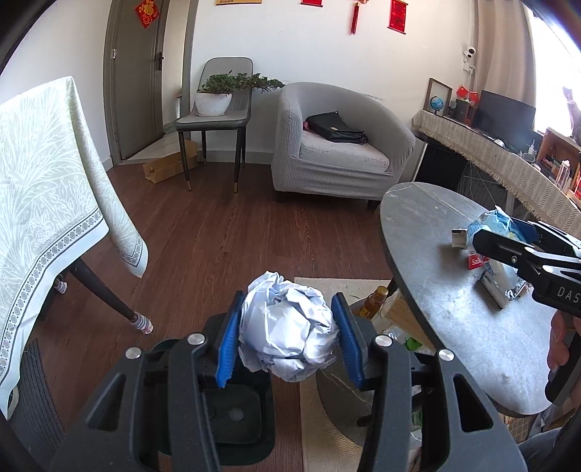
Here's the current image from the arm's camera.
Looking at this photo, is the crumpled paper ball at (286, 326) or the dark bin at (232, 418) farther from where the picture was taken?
The dark bin.
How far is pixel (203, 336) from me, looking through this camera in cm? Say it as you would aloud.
Eight centimetres.
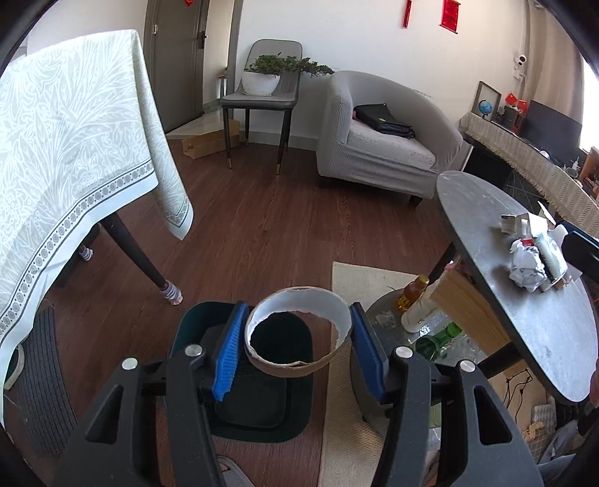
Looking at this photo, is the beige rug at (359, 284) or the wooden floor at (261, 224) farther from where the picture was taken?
The wooden floor.
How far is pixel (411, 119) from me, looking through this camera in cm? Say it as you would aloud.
One hundred eleven centimetres.
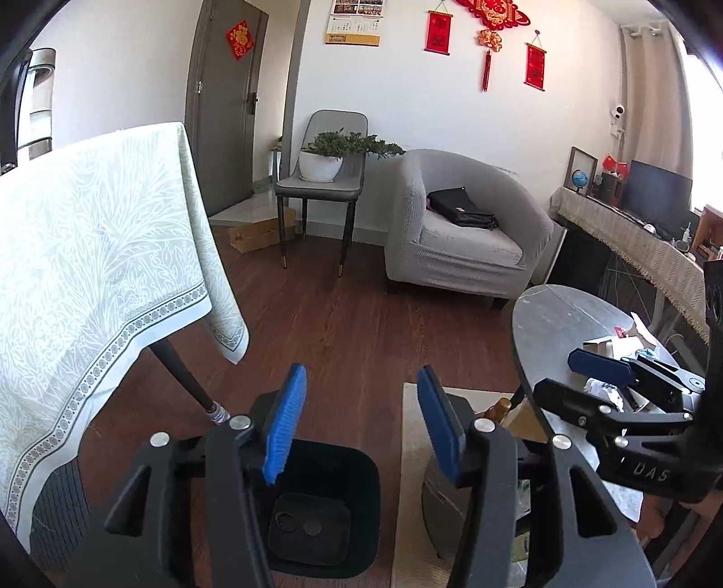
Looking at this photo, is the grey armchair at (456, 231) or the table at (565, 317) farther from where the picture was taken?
The grey armchair.
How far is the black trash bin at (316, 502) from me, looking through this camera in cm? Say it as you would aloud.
Fifty-two centimetres.
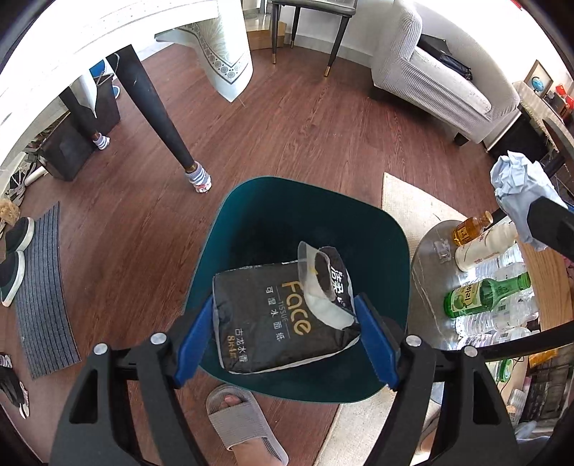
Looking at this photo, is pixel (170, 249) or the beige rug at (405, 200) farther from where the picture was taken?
The beige rug at (405, 200).
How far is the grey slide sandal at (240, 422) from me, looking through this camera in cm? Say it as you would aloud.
Thirty-one centimetres.
